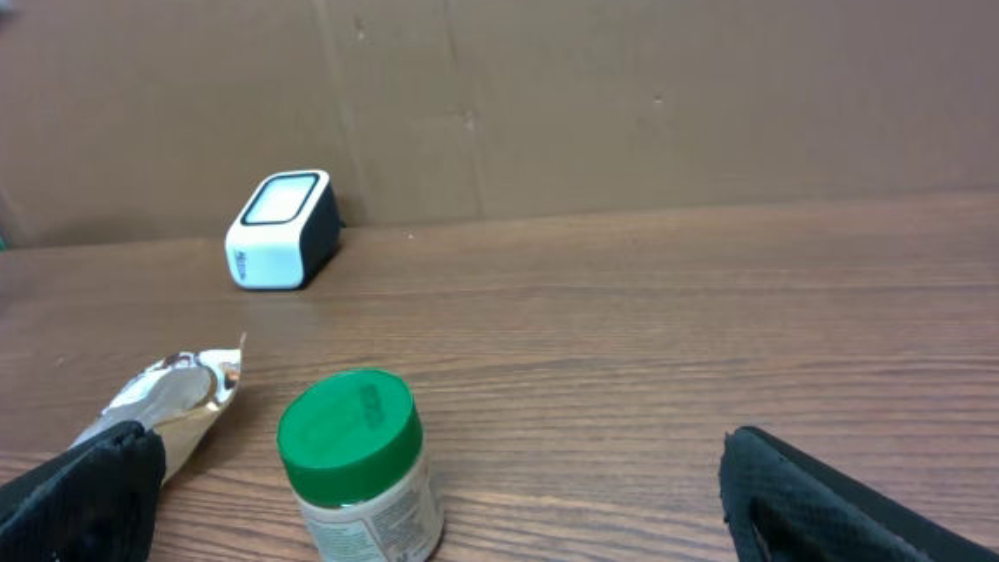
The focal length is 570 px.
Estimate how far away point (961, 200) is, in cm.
50.7
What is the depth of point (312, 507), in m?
0.251
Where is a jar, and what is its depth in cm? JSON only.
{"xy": [350, 448], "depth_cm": 24.5}
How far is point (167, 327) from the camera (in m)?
0.556
